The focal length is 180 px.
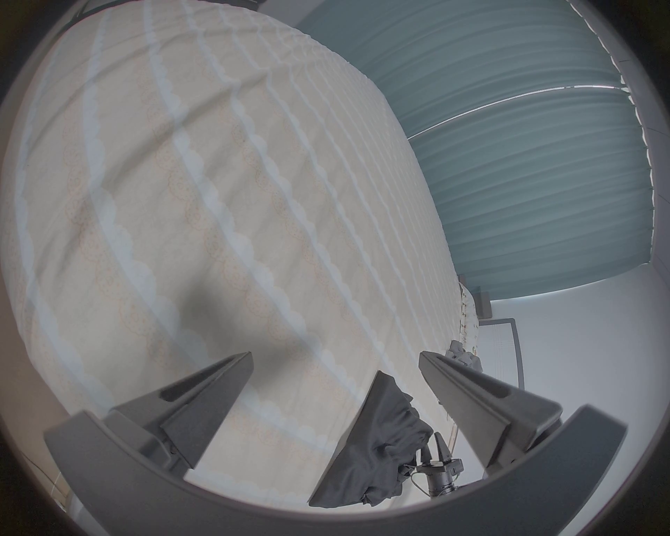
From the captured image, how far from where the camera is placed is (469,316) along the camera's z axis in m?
1.063

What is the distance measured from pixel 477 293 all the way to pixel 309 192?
201.5 centimetres

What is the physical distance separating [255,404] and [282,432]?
43mm

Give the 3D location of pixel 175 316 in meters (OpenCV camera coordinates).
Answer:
(-0.105, 0.032, 0.093)

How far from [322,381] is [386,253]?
24.0 centimetres

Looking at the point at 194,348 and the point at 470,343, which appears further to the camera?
the point at 470,343

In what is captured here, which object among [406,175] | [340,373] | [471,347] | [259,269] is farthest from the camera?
[471,347]

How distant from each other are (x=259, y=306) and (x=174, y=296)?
0.065 m

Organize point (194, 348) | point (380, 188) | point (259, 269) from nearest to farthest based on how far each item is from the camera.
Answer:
point (194, 348) → point (259, 269) → point (380, 188)

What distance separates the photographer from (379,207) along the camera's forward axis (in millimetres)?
347

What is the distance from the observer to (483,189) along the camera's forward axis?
3.556 feet

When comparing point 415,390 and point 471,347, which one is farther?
point 471,347

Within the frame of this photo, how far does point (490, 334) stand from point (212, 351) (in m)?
1.822

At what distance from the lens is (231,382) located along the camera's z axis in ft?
0.221

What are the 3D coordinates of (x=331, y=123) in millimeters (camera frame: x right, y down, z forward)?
(-6, -261, 274)

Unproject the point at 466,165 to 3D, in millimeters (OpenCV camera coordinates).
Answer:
(999, -781, 1068)

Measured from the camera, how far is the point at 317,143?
0.233 m

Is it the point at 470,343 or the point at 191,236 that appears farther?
the point at 470,343

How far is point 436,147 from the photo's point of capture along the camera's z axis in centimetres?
111.6

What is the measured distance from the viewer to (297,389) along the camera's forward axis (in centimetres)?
14.9

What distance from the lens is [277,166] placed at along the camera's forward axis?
6.90 inches

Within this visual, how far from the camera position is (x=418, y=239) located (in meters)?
0.524

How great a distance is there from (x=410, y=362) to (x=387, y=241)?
263 millimetres
